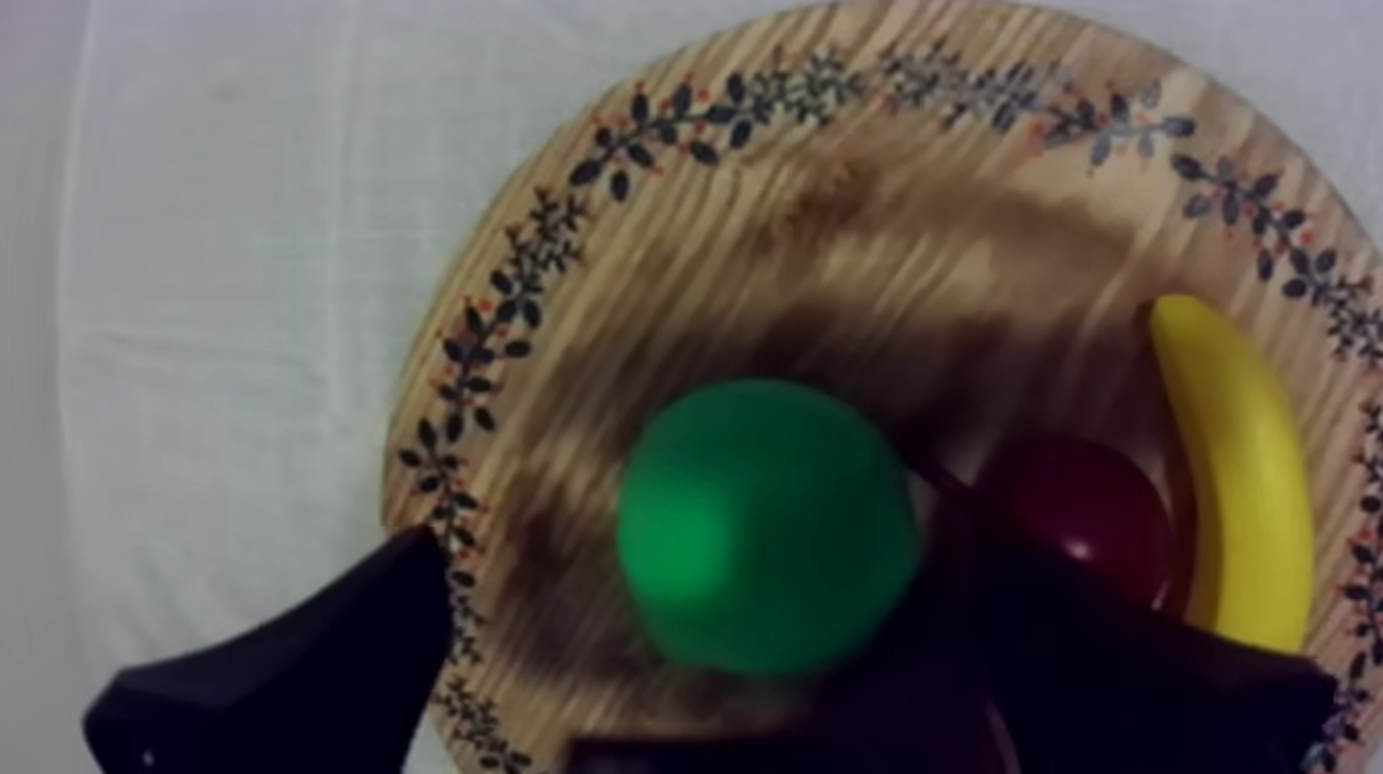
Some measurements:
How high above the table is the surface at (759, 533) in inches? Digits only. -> 2.6
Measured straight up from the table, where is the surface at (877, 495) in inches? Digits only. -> 2.1
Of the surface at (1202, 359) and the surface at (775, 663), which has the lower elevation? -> surface at (1202, 359)
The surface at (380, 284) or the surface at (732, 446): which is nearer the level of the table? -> surface at (380, 284)
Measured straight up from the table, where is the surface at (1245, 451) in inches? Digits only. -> 1.4
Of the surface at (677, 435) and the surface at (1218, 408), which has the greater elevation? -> surface at (677, 435)
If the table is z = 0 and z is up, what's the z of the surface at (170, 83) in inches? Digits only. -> 0.0
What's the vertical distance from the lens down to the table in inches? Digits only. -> 8.3
